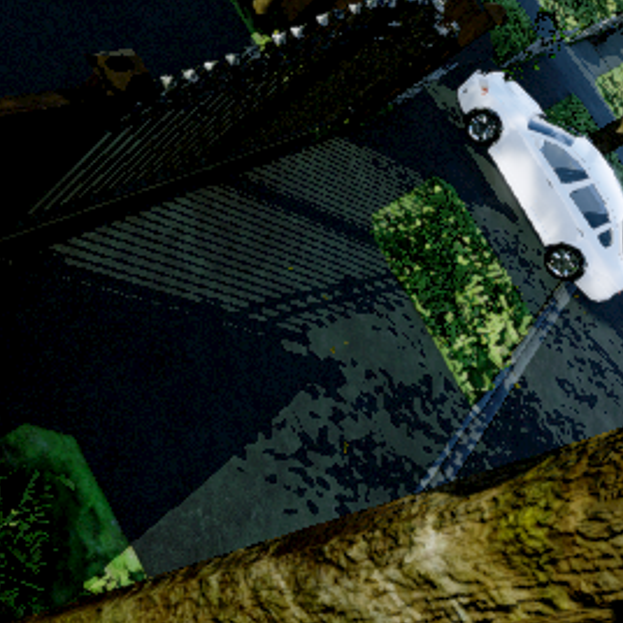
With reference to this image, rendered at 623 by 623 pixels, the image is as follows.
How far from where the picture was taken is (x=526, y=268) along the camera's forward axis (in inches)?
522

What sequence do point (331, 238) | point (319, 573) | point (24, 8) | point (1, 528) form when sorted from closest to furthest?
point (319, 573) < point (1, 528) < point (24, 8) < point (331, 238)

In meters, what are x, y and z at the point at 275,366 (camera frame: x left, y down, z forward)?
(0.40, 0.50, 7.71)

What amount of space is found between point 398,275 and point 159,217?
391 centimetres

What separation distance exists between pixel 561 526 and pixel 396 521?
569mm

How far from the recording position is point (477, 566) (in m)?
2.18

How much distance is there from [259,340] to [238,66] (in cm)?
319

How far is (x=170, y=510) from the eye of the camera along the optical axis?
20.4ft

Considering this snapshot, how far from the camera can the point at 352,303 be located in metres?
9.09

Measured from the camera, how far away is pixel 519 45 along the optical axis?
18.3m

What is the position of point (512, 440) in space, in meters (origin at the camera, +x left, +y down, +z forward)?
(-2.57, 1.58, 10.65)

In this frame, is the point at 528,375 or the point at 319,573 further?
the point at 528,375

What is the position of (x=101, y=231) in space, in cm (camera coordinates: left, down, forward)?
(195, -75, 666)

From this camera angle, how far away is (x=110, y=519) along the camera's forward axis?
5.78 meters

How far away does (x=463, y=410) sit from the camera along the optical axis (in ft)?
33.1

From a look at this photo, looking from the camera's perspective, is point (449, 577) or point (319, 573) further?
point (319, 573)

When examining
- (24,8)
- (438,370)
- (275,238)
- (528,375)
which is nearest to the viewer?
(24,8)

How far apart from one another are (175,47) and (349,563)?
7.28 m

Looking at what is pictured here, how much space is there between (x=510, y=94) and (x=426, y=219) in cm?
399

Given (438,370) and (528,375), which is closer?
(438,370)

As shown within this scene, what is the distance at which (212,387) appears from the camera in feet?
22.9

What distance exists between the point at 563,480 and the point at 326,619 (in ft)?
3.08

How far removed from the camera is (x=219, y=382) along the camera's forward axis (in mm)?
7069
